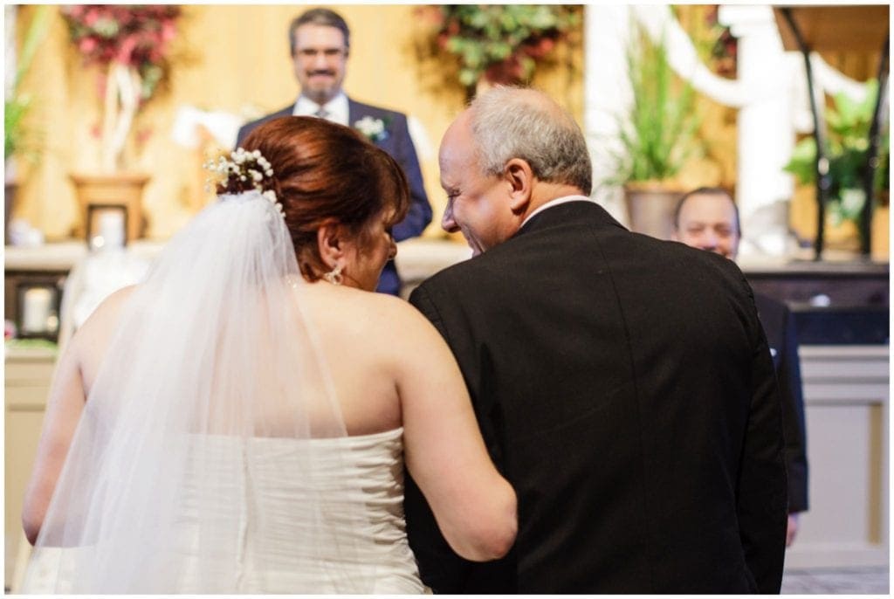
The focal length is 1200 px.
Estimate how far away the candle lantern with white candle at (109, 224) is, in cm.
523.0
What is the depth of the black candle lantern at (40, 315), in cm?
474.6
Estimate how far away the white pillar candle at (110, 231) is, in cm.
521.1
